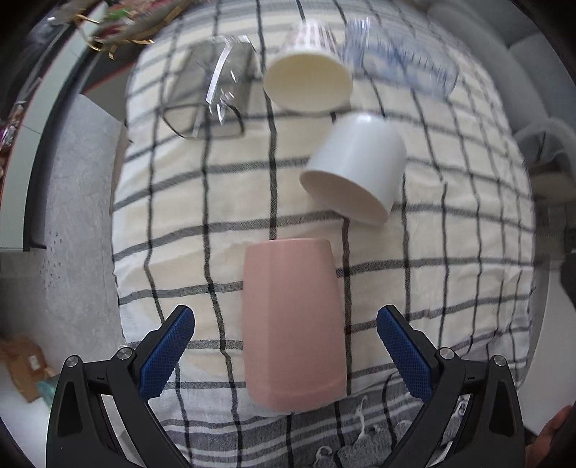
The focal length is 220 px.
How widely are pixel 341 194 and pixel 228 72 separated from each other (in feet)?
0.434

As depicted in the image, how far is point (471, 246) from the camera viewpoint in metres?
0.180

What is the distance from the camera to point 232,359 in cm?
17.9

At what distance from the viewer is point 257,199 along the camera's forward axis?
18.1 cm

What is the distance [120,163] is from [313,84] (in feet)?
2.981

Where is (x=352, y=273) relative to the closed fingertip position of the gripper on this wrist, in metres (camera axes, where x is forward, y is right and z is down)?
(0.050, 0.056, -0.010)

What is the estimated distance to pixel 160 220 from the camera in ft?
0.593

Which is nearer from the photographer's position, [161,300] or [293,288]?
[293,288]

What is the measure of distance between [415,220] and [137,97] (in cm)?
34.4

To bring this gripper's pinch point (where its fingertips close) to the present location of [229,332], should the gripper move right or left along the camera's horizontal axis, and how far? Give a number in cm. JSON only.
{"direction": "left", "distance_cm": 4.9}

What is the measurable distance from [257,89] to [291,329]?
215mm

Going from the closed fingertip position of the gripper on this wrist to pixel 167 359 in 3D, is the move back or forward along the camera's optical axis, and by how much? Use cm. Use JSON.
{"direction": "back", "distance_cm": 5.8}

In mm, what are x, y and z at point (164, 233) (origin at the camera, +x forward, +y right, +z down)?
(181, -111, -10)

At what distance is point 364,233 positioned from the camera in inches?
7.09

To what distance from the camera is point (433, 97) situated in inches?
7.15

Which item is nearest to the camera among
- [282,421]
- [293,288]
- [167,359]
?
[167,359]

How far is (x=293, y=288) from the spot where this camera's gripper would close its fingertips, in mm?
11

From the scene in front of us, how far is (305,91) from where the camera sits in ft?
0.505

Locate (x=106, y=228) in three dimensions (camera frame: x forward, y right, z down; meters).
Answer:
(0.680, -0.726, -0.065)

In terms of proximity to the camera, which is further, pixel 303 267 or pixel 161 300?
pixel 161 300

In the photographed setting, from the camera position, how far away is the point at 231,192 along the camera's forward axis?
181mm

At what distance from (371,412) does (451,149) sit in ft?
1.015

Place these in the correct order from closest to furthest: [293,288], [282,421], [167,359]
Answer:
[167,359], [293,288], [282,421]

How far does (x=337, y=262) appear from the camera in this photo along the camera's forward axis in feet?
0.592

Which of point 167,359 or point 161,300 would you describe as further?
point 161,300

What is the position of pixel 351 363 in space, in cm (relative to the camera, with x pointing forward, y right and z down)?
(17.9, 6.1, 11.1)

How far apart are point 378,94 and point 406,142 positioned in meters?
0.061
